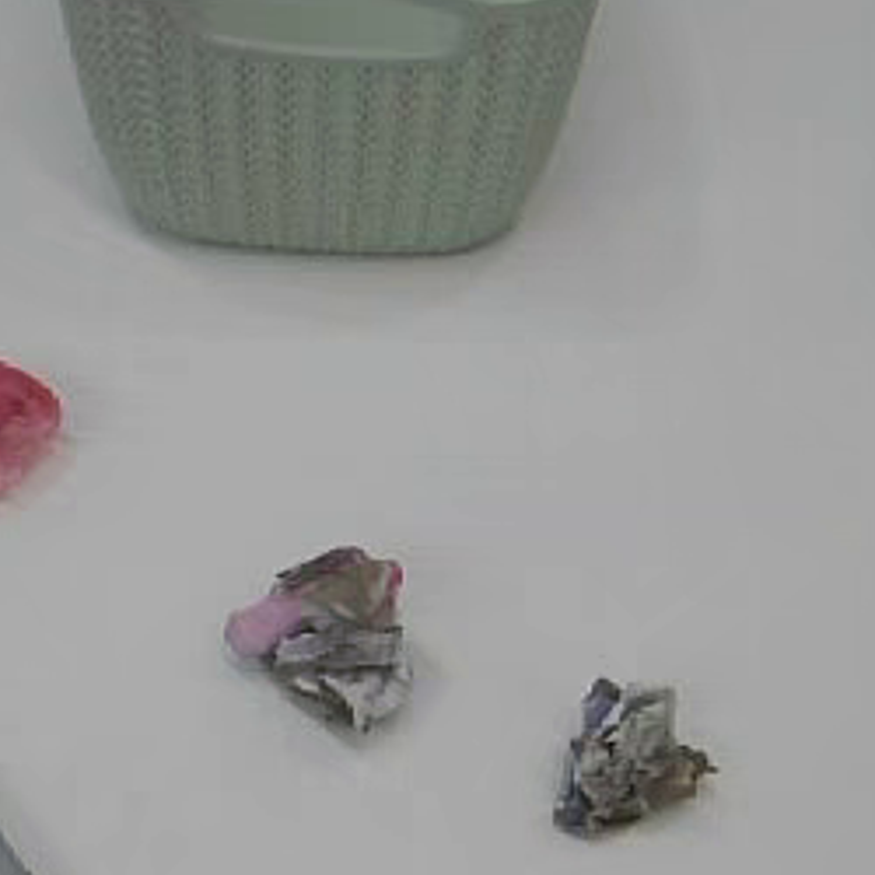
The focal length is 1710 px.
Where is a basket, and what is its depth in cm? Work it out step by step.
Location: (334, 124)
Opposite edges: (78, 75), (579, 75)
Apparent span = 579 - 78 = 501 px
Physical span ~ 13.5 cm
Distance from the camera = focal length * physical span / apparent span = 1710 * 13.5 / 501 = 46.1 cm
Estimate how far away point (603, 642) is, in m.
0.429
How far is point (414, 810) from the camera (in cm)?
39.4
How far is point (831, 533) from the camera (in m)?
0.458
